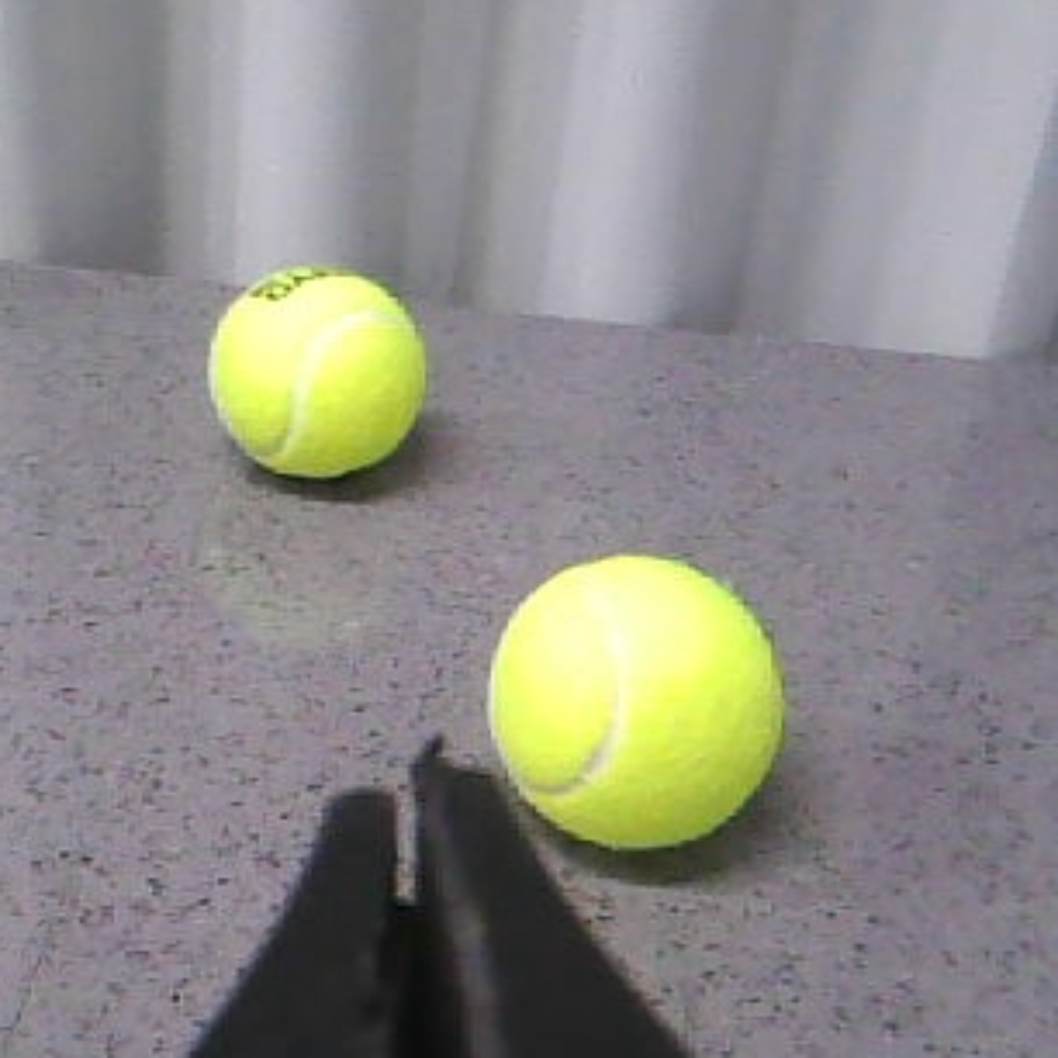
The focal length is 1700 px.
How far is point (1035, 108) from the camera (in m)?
0.64
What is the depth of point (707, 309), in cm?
69.9
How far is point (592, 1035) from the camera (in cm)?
8.1
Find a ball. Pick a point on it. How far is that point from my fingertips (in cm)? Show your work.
Where the fingertips would meet: at (430, 907), depth ≈ 11.7 cm
Ball: at (630, 672), depth ≈ 37.0 cm
Forward = object depth − fingertip depth = 37.0 − 11.7 = 25.3 cm
Right of the fingertips ≈ 5.0 cm
Down from the fingertips ≈ 1.8 cm
Straight-line distance = √(forward² + right² + down²) = √(25.3² + 5.0² + 1.8²) = 25.9 cm
